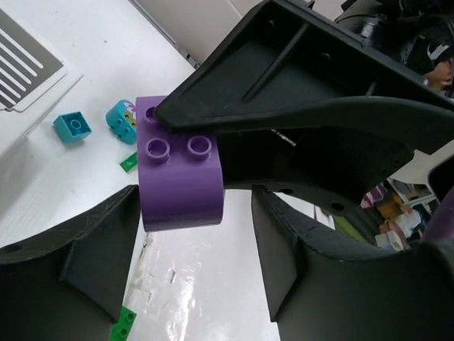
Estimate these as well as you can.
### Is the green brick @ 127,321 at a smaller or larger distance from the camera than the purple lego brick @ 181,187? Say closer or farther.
farther

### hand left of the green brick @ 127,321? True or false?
false

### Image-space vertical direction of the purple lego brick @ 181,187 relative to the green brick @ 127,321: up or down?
up

